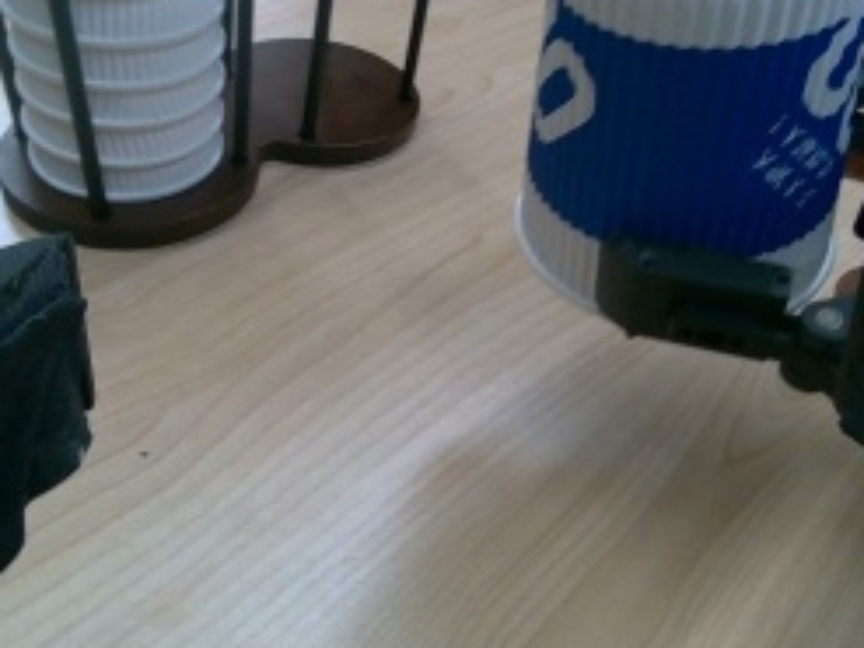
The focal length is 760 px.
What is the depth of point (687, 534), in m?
0.230
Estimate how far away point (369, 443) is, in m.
0.242
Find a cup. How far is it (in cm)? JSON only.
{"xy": [701, 54], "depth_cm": 15.1}
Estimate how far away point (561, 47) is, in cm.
17.0
